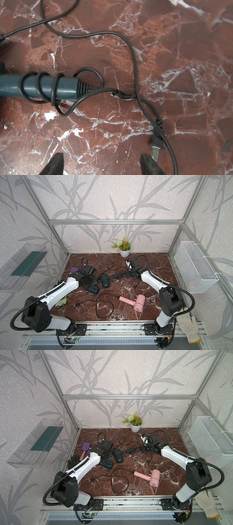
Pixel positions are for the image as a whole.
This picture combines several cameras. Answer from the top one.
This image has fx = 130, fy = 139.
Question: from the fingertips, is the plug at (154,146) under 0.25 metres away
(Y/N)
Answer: Y.

